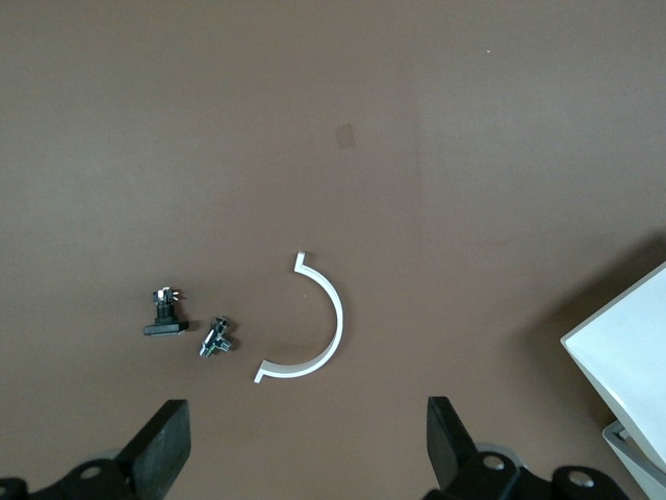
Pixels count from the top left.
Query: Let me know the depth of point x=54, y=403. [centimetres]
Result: 59.3 cm
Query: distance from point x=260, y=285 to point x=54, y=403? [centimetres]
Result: 36.0 cm
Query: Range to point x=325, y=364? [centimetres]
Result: 58.0 cm
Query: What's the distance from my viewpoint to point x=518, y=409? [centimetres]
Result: 58.6 cm
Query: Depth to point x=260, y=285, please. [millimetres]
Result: 566 mm
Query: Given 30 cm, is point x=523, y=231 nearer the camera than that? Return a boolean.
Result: False
